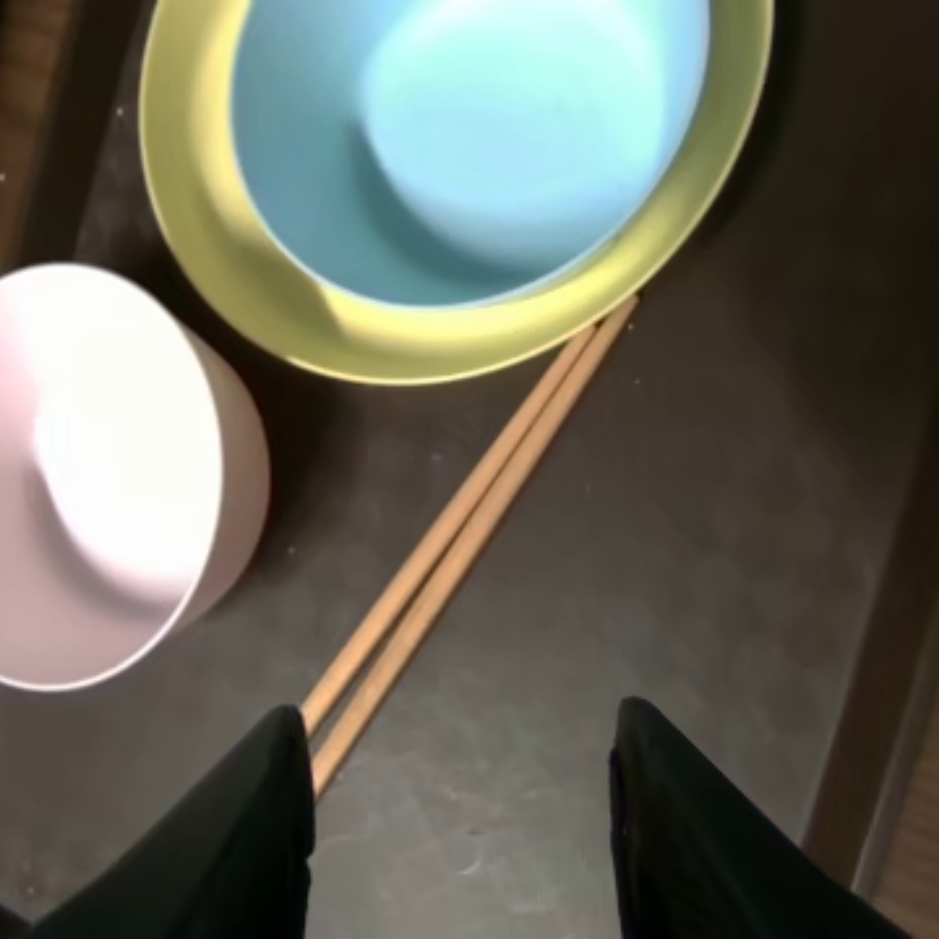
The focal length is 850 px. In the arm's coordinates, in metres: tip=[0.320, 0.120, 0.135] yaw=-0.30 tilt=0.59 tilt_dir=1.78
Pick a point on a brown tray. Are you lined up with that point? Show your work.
Brown tray: at (721, 569)
Going straight down, the gripper lands at: (611, 636)
Error right in the picture ≈ 0.029 m
Error up in the picture ≈ 0.018 m
Picture right, in the arm's axes = (cos(yaw), sin(yaw)) = (cos(-0.30), sin(-0.30)) = (0.955, -0.296)
Picture up, in the arm's axes = (-sin(yaw), cos(yaw)) = (0.296, 0.955)
Move = error right * picture right + error up * picture up = 0.029 * (0.955, -0.296) + 0.018 * (0.296, 0.955) = (0.033, 0.009) m
Goal = tip + move = (0.320, 0.120) + (0.033, 0.009) = (0.353, 0.129) m
Distance to move = sqrt(0.033^2 + 0.009^2) = 0.034 m
Lined up (within 0.02 m)? 0.034 >= 0.02, so no
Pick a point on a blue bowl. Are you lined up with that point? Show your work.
Blue bowl: at (460, 129)
Going straight down, the gripper lands at: (611, 636)
Error right in the picture ≈ -0.041 m
Error up in the picture ≈ 0.144 m
Picture right, in the arm's axes = (cos(yaw), sin(yaw)) = (cos(-0.30), sin(-0.30)) = (0.955, -0.296)
Picture up, in the arm's axes = (-sin(yaw), cos(yaw)) = (0.296, 0.955)
Move = error right * picture right + error up * picture up = -0.041 * (0.955, -0.296) + 0.144 * (0.296, 0.955) = (0.003, 0.150) m
Goal = tip + move = (0.320, 0.120) + (0.003, 0.150) = (0.323, 0.270) m
Distance to move = sqrt(0.003^2 + 0.150^2) = 0.150 m
Lined up (within 0.02 m)? 0.150 >= 0.02, so no
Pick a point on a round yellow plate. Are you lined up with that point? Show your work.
Round yellow plate: at (361, 340)
Going straight down, the gripper lands at: (611, 636)
Error right in the picture ≈ -0.071 m
Error up in the picture ≈ 0.084 m
Picture right, in the arm's axes = (cos(yaw), sin(yaw)) = (cos(-0.30), sin(-0.30)) = (0.955, -0.296)
Picture up, in the arm's axes = (-sin(yaw), cos(yaw)) = (0.296, 0.955)
Move = error right * picture right + error up * picture up = -0.071 * (0.955, -0.296) + 0.084 * (0.296, 0.955) = (-0.043, 0.101) m
Goal = tip + move = (0.320, 0.120) + (-0.043, 0.101) = (0.277, 0.221) m
Distance to move = sqrt((-0.043)^2 + 0.101^2) = 0.110 m
Lined up (within 0.02 m)? 0.110 >= 0.02, so no
